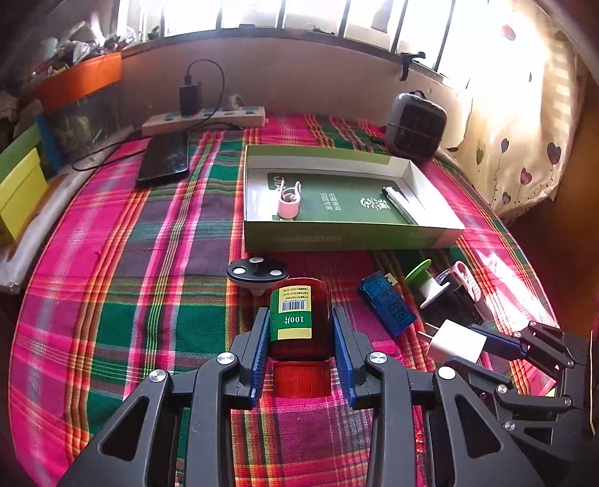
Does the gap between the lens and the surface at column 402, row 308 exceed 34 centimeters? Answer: No
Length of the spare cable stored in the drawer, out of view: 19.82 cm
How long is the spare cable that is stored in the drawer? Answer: The spare cable is 19.82 cm long.
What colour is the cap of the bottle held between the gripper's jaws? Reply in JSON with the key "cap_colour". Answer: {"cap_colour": "red"}
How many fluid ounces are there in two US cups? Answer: There are 16 US fluid ounces in two US cups.
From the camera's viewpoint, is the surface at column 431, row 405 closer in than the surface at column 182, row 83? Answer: Yes
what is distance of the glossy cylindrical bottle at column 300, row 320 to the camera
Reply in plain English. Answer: Approximately 10 centimeters.
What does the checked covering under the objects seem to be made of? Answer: It seems to be made of woven fabric.
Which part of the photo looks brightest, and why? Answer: The top of the photo looks brightest because daylight is coming in through the window.
